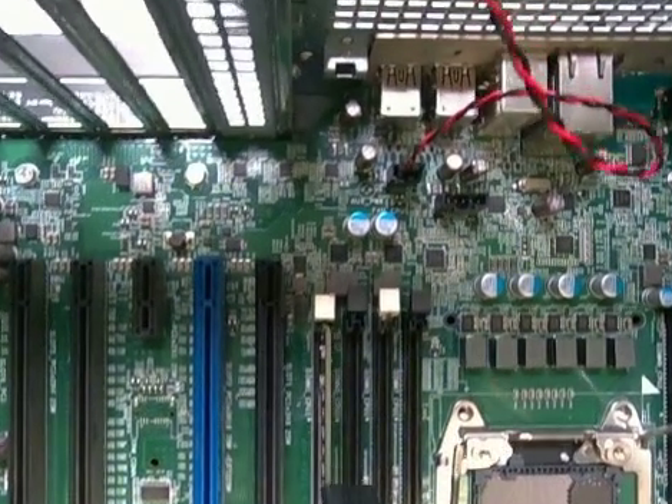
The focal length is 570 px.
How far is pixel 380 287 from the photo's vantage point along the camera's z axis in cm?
18.9

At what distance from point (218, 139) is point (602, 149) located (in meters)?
0.130

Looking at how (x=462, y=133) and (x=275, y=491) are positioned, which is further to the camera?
(x=462, y=133)

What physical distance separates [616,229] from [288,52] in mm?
136

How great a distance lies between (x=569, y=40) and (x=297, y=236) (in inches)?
4.03

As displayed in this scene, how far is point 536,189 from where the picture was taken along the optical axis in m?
0.203

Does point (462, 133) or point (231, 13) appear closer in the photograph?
point (231, 13)

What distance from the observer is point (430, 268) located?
0.199 meters

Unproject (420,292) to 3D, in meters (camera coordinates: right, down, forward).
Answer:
(0.026, 0.013, 0.179)

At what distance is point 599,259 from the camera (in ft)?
0.669

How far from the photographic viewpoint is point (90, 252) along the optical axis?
0.191 meters

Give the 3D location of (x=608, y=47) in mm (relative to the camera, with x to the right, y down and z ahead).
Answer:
(81, -61, 177)

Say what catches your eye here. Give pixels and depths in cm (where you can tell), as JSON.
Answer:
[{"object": "ram", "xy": [323, 414], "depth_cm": 19.1}, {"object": "socket", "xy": [559, 493], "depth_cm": 19.4}, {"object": "red-and-black wire", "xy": [538, 98]}]

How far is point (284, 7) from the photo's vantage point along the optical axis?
0.116m

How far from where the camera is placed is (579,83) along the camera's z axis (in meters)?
0.177

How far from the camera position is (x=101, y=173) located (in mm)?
193

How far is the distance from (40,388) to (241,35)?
0.137m
